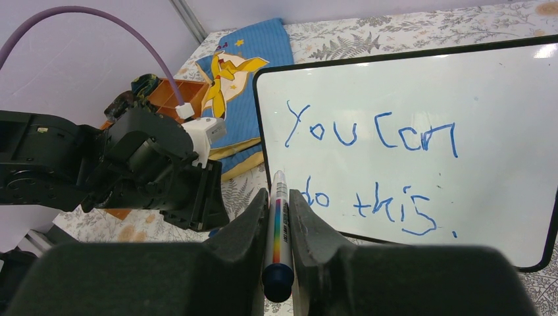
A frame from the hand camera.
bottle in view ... No.
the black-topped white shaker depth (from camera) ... Not in frame.
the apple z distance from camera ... Not in frame.
